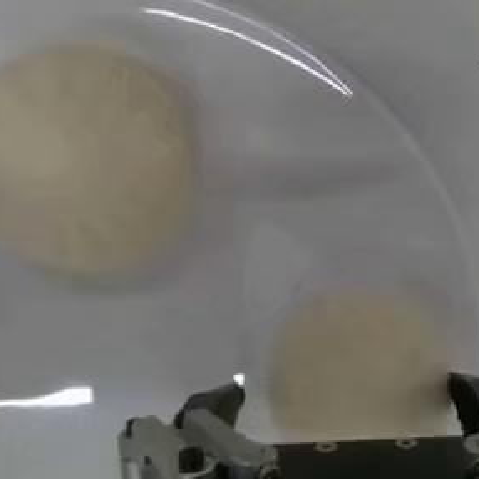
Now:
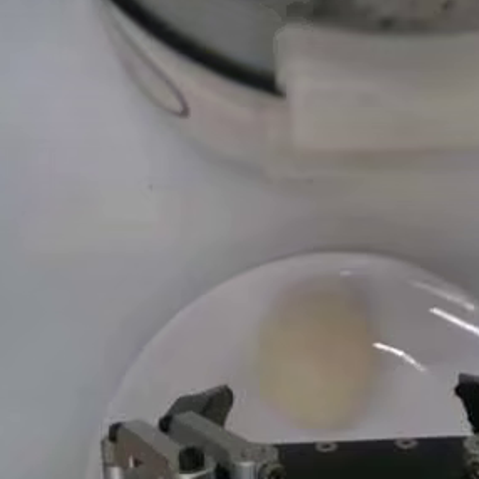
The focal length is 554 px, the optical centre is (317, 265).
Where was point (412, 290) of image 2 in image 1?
[281, 70]
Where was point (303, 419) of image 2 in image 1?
[80, 265]
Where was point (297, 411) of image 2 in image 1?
[68, 250]
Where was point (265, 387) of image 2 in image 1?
[8, 205]
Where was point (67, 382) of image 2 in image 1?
out of view
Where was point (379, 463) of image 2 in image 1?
on the gripper
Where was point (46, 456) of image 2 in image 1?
out of view
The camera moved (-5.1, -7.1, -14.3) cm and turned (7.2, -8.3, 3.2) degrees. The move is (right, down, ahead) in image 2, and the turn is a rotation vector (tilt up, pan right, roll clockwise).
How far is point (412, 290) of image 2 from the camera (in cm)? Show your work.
In image 1: (281, 70)
Lens distortion: small
Without the rotation = (281, 70) rotated by (-7.2, 8.3, -3.2) degrees = (353, 145)
Shift in y = 145 - 290 = -145 px
Pixels from centre = 145 - 265 = -120 px
Depth = (focal length * move down - pixels from centre * move ahead) / shift = (554 * (-7.1) - (-120) * (-14.3)) / (-145) = (-3933.4 - 1716) / (-145) = -5649.4 / (-145) = 39.0 cm
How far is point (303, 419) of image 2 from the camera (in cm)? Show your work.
In image 1: (80, 265)
Lens distortion: small
Without the rotation = (80, 265) rotated by (-7.2, 8.3, -3.2) degrees = (171, 344)
Shift in x = 171 - 303 = -132 px
Pixels from centre = 171 - 317 = -146 px
Depth = (focal length * move right - pixels from centre * move ahead) / shift = (554 * (-5.1) - (-146) * (-14.3)) / (-132) = (-2825.4 - 2087.8) / (-132) = -4913.2 / (-132) = 37.2 cm
